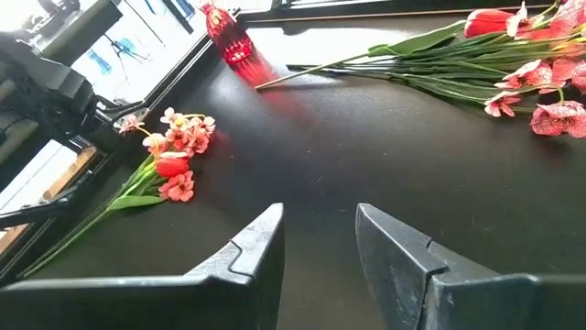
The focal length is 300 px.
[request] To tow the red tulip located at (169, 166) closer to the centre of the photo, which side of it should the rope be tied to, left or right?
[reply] Right
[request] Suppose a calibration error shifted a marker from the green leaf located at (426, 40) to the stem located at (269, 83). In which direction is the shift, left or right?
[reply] Left
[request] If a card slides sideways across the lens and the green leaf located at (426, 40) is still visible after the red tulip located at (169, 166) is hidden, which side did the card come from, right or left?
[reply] Left
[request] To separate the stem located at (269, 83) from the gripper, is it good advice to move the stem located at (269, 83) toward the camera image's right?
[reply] No
